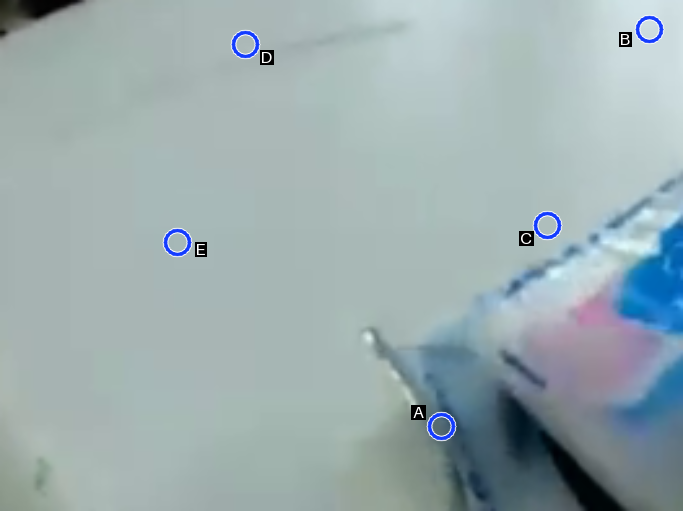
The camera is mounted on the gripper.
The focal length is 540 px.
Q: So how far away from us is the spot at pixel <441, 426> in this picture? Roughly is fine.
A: 4 in
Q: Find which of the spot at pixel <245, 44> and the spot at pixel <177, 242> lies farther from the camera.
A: the spot at pixel <245, 44>
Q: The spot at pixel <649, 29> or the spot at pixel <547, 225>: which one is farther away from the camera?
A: the spot at pixel <649, 29>
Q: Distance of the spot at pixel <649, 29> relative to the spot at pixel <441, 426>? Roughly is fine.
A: 21 in
